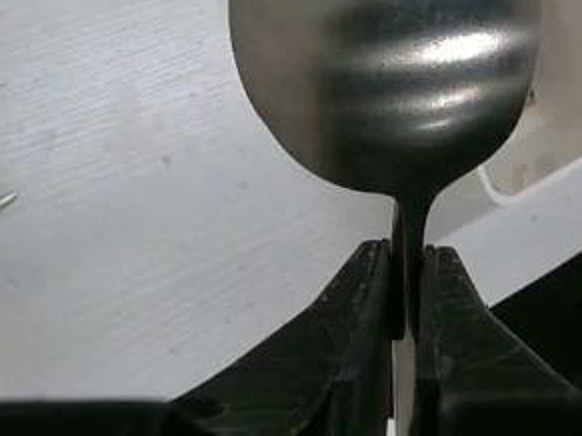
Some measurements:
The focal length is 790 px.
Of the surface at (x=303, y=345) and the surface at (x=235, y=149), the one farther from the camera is the surface at (x=235, y=149).
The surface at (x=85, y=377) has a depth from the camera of 386 mm.
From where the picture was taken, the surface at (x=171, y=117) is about 409 mm away.
